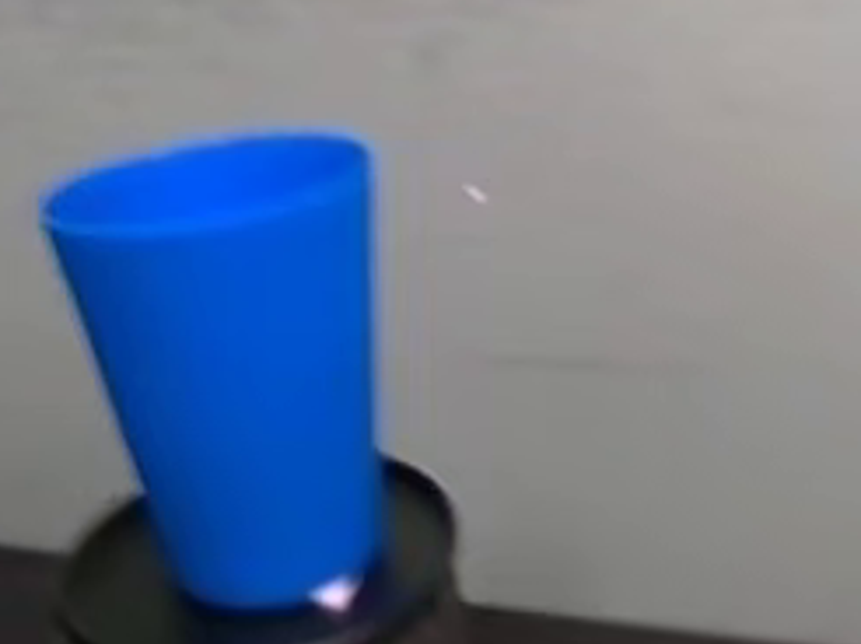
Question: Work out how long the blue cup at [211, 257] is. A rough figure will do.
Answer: 9 centimetres or so.

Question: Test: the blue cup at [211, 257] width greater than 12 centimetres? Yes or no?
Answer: No.

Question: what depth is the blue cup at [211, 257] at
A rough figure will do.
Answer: 23 centimetres.

